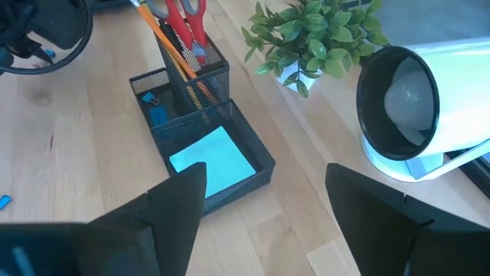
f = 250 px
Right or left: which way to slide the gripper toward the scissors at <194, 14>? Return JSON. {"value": "left"}
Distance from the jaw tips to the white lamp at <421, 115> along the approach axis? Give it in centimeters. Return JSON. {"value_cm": 13}
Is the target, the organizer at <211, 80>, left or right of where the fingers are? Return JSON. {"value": "left"}
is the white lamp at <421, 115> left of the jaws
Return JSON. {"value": false}
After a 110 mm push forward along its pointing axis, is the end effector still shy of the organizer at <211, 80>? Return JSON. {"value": true}
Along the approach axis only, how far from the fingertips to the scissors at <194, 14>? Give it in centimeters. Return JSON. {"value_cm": 19}
